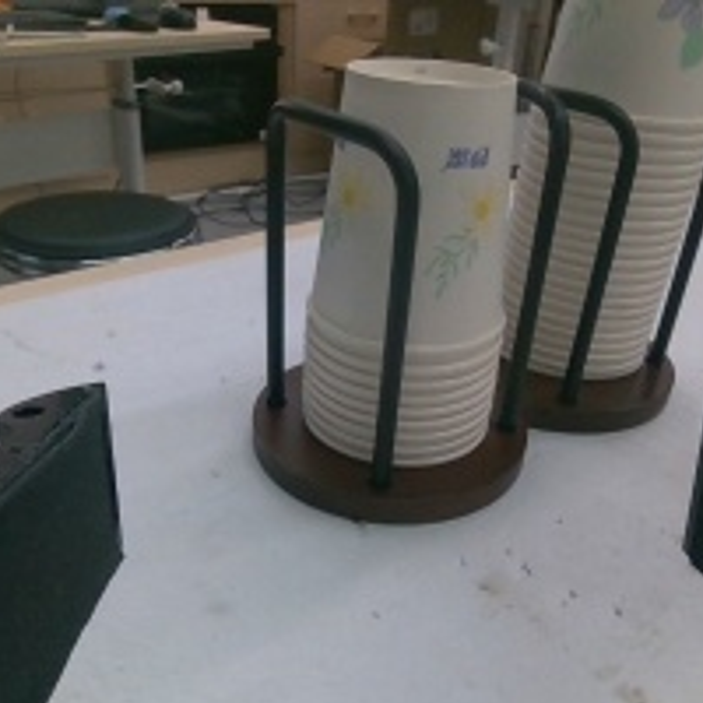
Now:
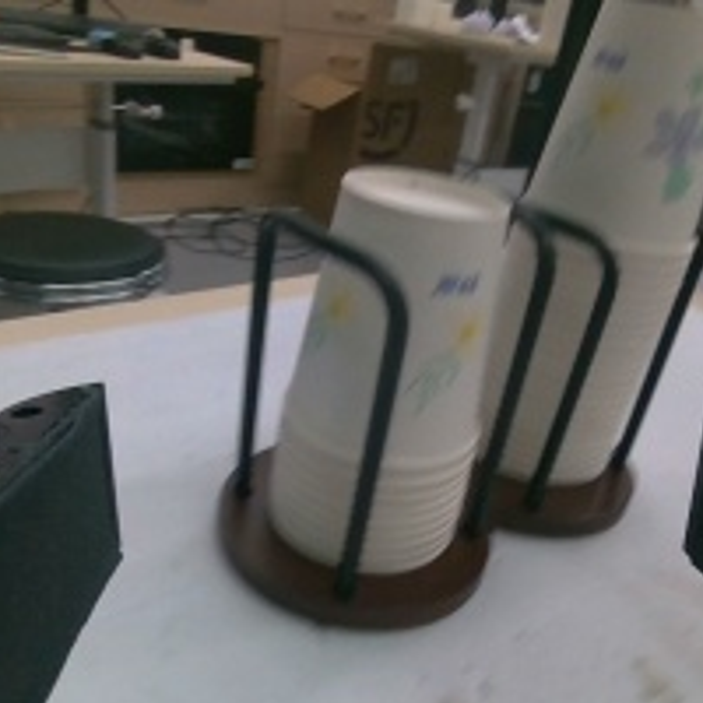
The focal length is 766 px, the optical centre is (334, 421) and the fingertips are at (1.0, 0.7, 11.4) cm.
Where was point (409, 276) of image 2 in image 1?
[418, 149]
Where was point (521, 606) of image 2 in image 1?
[561, 493]
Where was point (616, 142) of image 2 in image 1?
[627, 8]
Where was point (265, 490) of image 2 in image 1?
[297, 399]
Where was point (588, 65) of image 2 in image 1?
out of view
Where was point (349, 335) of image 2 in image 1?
[364, 224]
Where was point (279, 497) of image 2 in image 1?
[309, 399]
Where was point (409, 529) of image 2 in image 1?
[441, 419]
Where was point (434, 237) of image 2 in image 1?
[440, 107]
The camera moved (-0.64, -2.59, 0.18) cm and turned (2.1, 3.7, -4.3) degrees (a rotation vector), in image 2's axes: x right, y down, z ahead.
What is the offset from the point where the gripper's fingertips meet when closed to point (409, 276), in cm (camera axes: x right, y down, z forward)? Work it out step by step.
In image 1: (418, 149)
Lens distortion: small
Without the rotation = (418, 149) rotated by (-2.1, -3.7, 4.3) degrees = (386, 187)
Shift in y = 187 - 276 = -89 px
Pixels from centre = 187 - 421 = -234 px
Depth = (focal length × move down - pixels from centre × move ahead) / shift = (766 × (-2.59) - (-234) × 0.18) / (-89) = (-1983.94 - (-42.12)) / (-89) = -1941.82 / (-89) = 21.8 cm
Right of the camera = (x - centre x) × depth / focal length = (409 - 334) × 21.8 / 766 = 2.1 cm
Down from the camera = (y - centre y) × depth / focal length = (276 - 421) × 21.8 / 766 = -4.1 cm
Offset = (right, down, depth) - fingertips = (2.1, -4.1, 21.8) - (1.0, 0.7, 11.4) = (1.1, -4.8, 10.4) cm
Is that point where the fingertips would close? no
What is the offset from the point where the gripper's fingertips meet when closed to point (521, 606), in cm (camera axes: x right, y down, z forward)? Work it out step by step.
In image 1: (561, 493)
Lens distortion: small
Without the rotation = (561, 493) rotated by (-2.1, -3.7, 4.3) degrees = (502, 535)
Shift in y = 535 - 606 = -71 px
Pixels from centre = 535 - 421 = 114 px
Depth = (focal length × move down - pixels from centre × move ahead) / shift = (766 × (-2.59) - 114 × 0.18) / (-71) = (-1983.94 - 20.52) / (-71) = -2004.46 / (-71) = 28.2 cm
Right of the camera = (x - centre x) × depth / focal length = (521 - 334) × 28.2 / 766 = 6.9 cm
Down from the camera = (y - centre y) × depth / focal length = (606 - 421) × 28.2 / 766 = 6.8 cm
Offset = (right, down, depth) - fingertips = (6.9, 6.8, 28.2) - (1.0, 0.7, 11.4) = (5.9, 6.1, 16.8) cm
Is that point where the fingertips would close? no
